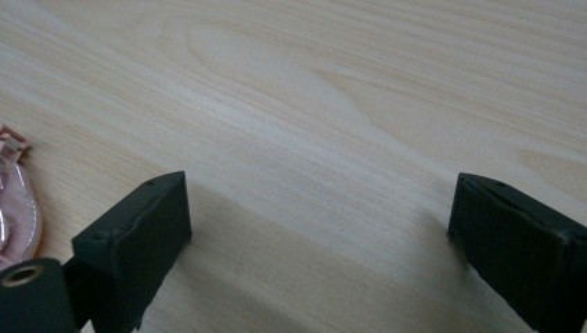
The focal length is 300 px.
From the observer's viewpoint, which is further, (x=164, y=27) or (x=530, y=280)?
(x=164, y=27)

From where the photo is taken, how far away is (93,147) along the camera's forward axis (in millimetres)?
115

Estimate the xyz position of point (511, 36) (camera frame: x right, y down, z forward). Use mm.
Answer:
(105, -62, 143)

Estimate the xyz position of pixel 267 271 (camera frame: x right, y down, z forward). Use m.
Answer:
(-0.008, 0.033, 0.094)

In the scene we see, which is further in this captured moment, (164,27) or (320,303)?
(164,27)

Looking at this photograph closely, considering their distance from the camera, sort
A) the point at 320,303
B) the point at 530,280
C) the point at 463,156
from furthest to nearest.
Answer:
the point at 463,156 > the point at 320,303 > the point at 530,280

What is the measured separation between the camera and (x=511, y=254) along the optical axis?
0.214 feet

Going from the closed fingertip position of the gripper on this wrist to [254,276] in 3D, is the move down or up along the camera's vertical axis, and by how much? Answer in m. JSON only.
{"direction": "down", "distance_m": 0.028}

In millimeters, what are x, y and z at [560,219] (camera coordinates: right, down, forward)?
(53, 11, 60)

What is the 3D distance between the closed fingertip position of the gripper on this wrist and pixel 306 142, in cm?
1.6

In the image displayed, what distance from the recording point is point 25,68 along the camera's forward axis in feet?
0.445

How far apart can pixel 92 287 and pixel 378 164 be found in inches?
3.60

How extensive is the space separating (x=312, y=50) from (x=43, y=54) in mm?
125

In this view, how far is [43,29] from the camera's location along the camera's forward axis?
14.8 cm

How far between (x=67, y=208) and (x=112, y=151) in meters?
0.025

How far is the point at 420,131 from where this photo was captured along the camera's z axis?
4.64 inches

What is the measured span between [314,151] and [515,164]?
7.4cm

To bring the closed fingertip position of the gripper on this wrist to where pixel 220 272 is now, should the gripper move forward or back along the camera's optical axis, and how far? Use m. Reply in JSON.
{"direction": "back", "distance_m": 0.019}

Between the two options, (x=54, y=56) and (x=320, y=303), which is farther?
(x=54, y=56)

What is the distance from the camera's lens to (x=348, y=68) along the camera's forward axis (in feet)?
0.439

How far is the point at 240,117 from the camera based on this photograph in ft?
0.399

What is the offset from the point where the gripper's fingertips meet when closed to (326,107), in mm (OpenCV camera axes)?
(5, -31, 11)

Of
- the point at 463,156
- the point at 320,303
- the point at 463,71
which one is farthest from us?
the point at 463,71

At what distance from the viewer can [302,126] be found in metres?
0.119

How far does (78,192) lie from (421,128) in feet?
0.427

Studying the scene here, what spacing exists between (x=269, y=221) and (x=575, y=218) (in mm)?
103

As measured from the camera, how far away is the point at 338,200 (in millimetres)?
104
